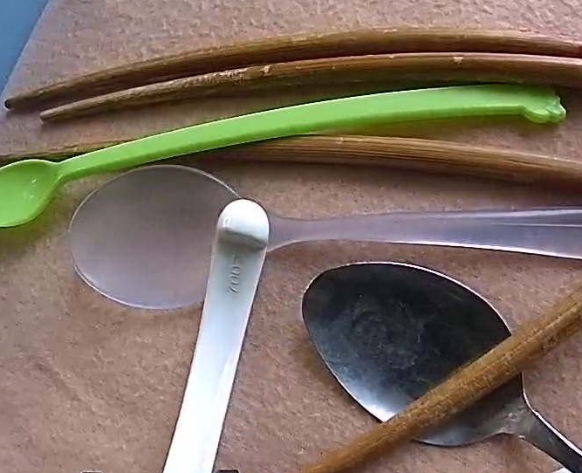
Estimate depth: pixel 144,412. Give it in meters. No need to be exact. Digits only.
0.13
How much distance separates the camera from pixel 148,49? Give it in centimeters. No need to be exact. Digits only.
15
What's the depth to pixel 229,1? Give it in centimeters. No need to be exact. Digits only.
15
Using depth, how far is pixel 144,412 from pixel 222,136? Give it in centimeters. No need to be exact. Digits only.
7
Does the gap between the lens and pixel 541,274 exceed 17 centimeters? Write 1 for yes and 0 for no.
0
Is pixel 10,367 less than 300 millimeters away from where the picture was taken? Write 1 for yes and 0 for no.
1
